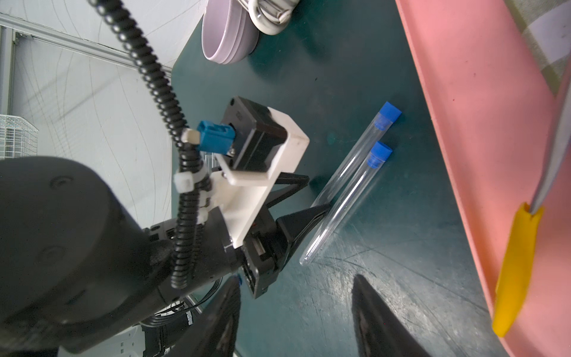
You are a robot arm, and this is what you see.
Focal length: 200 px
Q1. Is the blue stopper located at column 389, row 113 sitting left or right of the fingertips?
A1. Right.

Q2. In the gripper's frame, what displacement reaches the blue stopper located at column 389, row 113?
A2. Right 84 mm, then up 53 mm, then forward 118 mm.

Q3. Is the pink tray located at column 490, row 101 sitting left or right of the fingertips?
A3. Right.

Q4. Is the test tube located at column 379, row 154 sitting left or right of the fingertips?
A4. Right.

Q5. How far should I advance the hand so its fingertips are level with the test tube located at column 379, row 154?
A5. 106 mm.

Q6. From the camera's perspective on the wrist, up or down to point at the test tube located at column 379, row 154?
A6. Up.

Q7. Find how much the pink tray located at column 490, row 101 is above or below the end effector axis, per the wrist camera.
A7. Up 69 mm.

